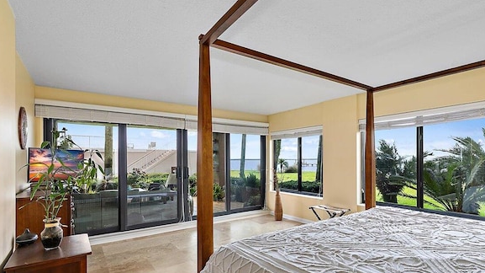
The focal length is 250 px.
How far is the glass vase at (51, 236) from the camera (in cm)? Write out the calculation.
Endpoints: (51, 219), (51, 249)
True span ≈ 21.3 cm
Span in the image = 249 − 219 = 30 px
Distance = focal length × true span ÷ span in the image = 250 × 21.3 ÷ 30 = 177.5 cm
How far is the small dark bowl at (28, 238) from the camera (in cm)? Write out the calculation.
Endpoints: (18, 246), (33, 232)
True span ≈ 14.9 cm
Span in the image = √((33 − 18)² + (246 − 232)²) = 21 px
Distance = focal length × true span ÷ span in the image = 250 × 14.9 ÷ 21 = 177.4 cm
